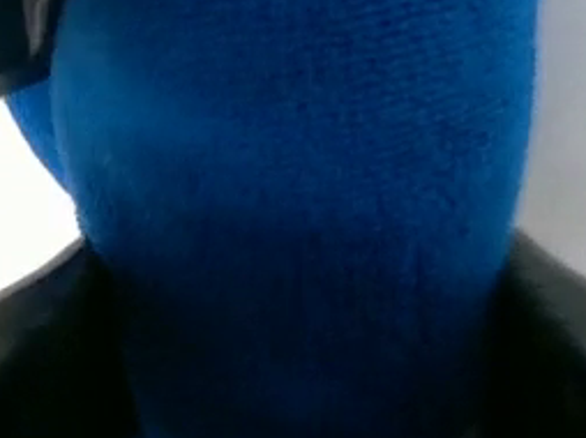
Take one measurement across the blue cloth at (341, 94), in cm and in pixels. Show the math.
Real span ≈ 5.5 cm
Opposite edges: (57, 41), (526, 129)
Span in the image = √((526 − 57)² + (129 − 41)²) = 477 px
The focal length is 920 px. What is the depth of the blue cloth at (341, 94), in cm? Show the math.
Depth = focal length × real span ÷ span in the image = 920 × 5.5 ÷ 477 = 10.6 cm
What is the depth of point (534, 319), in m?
0.101
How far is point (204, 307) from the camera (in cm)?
10.8
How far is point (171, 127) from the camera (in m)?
0.101
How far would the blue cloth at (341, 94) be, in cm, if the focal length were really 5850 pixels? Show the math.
Depth = focal length × real span ÷ span in the image = 5850 × 5.5 ÷ 477 = 67.5 cm
